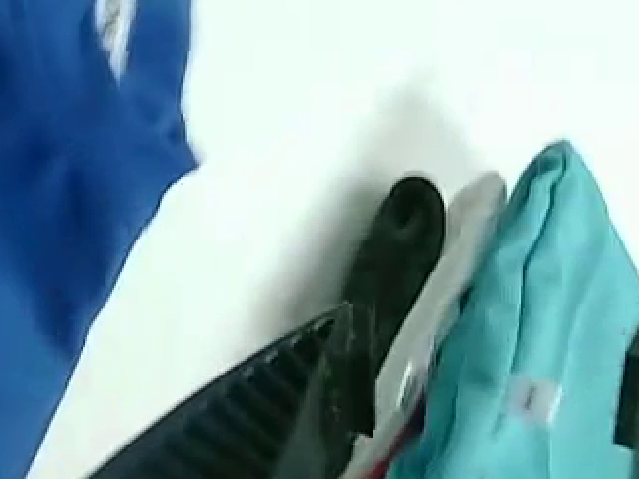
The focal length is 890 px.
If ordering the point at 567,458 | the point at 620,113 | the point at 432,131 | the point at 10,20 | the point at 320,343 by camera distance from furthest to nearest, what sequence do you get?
the point at 620,113
the point at 432,131
the point at 567,458
the point at 10,20
the point at 320,343

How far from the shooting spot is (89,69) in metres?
0.235

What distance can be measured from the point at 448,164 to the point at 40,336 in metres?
0.176

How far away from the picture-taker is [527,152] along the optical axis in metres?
0.385

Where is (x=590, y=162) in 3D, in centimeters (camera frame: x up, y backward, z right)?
(3.7, -41.3, 12.9)

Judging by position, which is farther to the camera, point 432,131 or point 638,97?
point 638,97

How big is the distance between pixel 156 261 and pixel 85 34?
70 millimetres

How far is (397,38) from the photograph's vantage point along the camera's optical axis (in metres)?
0.349

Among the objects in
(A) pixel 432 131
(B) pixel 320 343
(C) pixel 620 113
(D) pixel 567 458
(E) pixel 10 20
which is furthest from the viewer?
(C) pixel 620 113

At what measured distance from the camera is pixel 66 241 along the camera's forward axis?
240 mm

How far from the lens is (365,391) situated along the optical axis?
0.127 metres

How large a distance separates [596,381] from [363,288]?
0.274 feet

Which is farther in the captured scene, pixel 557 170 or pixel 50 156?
pixel 557 170

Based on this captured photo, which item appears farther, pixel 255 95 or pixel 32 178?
pixel 255 95

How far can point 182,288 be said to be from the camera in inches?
10.82

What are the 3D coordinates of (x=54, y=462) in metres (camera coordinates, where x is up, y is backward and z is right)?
(-0.058, -0.244, -0.068)

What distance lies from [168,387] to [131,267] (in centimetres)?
3.7

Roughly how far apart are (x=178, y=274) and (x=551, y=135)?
202mm

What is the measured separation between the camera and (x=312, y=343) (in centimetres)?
12.1

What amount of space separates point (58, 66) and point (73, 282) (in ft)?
0.183

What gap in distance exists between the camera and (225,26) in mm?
300

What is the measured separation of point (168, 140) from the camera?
0.250 m

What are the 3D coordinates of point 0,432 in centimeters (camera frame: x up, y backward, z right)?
(-4.7, -23.1, -7.7)
